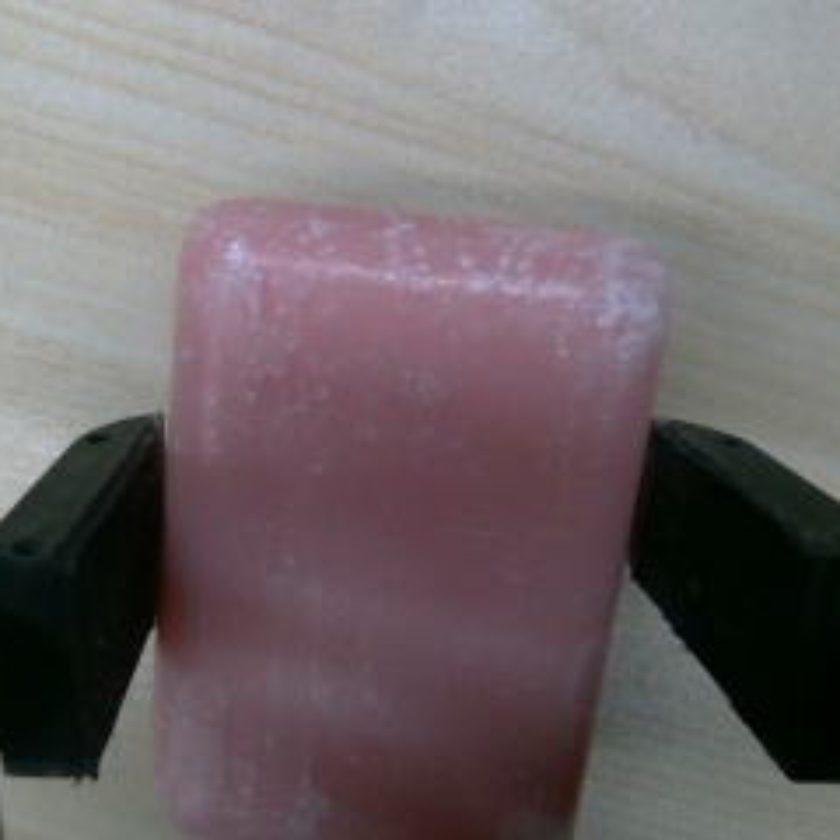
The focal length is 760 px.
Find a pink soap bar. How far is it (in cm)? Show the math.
Pixel: (421, 355)
Edges: (170, 514), (623, 554)
Size in pixels = √((623 − 170)² + (554 − 514)²) = 455 px
Actual size ≈ 4.6 cm
Depth = focal length × actual size / size in pixels = 760 × 4.6 / 455 = 7.7 cm
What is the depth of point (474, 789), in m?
0.079
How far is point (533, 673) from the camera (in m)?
0.077
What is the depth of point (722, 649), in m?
0.077
